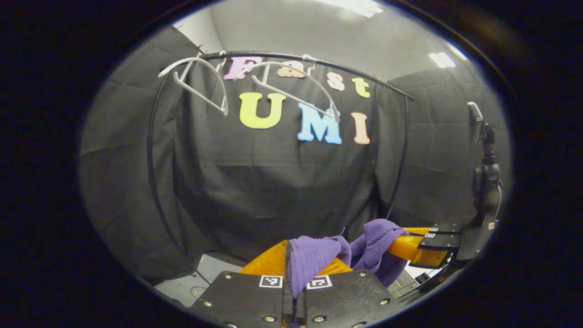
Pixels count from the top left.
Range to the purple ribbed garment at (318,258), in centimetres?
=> About 8.5 centimetres
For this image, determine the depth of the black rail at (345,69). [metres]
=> About 0.343 metres
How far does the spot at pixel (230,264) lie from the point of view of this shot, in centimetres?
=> About 84.4 centimetres
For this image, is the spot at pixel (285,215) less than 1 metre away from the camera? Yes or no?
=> Yes
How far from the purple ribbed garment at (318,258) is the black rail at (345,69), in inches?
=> About 20.5 inches
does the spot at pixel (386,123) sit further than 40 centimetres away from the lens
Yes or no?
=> Yes
